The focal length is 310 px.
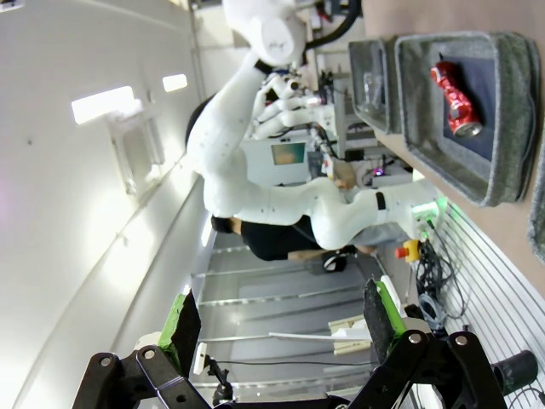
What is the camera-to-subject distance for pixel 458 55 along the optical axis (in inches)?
15.63

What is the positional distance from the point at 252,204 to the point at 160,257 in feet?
8.530

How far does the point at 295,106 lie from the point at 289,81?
0.686 feet

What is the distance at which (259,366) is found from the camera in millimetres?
3204

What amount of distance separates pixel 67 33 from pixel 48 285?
6.038 feet

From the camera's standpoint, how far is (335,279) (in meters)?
4.143

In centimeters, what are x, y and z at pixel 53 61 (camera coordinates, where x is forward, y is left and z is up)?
(162.8, 153.1, 106.8)

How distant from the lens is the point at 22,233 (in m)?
1.364

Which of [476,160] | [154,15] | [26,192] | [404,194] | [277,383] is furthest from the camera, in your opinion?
[154,15]

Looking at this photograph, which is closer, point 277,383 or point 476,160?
point 476,160

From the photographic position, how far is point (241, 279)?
430.8 centimetres

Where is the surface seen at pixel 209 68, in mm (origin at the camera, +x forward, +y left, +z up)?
(5081, 1083, 2573)

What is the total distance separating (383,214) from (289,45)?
582 mm

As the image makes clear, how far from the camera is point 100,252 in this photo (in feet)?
6.978

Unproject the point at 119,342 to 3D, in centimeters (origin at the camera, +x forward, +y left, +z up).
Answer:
(215.4, 120.7, -103.8)

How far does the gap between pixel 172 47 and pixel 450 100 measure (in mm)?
4510

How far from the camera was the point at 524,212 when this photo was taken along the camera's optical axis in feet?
1.063

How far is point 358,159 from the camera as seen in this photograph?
7.685 ft

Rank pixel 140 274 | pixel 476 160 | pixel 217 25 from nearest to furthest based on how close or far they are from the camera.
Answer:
pixel 476 160 → pixel 140 274 → pixel 217 25

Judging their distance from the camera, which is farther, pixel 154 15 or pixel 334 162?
pixel 154 15

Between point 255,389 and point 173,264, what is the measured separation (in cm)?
167.1

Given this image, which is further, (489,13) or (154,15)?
(154,15)

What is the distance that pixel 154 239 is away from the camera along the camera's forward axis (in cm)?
304.8
